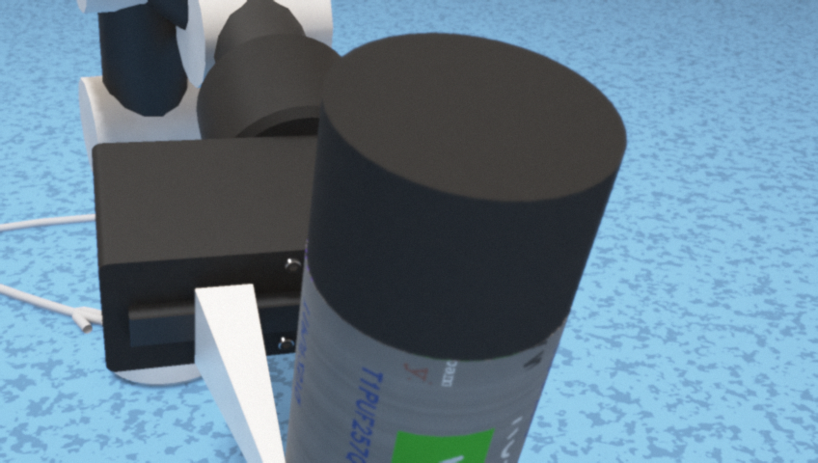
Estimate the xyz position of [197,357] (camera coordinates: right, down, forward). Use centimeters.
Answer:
(-6.5, 3.9, 29.1)

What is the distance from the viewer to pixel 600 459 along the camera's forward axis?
47.1 cm

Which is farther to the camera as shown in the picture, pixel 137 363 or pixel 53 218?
pixel 53 218

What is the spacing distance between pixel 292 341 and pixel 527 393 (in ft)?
0.40

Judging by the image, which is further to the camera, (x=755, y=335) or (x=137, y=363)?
(x=755, y=335)

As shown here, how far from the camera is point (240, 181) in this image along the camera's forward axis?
1.009 ft

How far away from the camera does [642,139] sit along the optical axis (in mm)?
936

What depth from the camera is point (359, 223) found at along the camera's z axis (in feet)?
0.57

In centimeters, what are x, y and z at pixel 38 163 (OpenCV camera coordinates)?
(-33.3, -6.1, 84.9)

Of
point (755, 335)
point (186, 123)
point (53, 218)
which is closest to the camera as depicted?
point (186, 123)

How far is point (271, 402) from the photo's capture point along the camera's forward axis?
256 mm

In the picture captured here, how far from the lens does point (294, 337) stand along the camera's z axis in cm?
30.9

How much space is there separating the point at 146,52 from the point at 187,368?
176 millimetres

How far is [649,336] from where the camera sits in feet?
1.91

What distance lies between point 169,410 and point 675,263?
14.58 inches

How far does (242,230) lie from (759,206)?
597 millimetres

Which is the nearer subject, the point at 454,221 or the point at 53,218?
the point at 454,221

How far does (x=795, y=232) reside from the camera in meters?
0.73

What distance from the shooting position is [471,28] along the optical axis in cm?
140.5

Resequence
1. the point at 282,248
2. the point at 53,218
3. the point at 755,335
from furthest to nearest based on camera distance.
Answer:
the point at 53,218 → the point at 755,335 → the point at 282,248

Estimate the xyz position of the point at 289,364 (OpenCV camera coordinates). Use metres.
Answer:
(-0.069, 0.077, 0.548)

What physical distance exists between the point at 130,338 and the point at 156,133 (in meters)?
0.21

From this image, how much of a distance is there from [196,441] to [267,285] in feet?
0.72
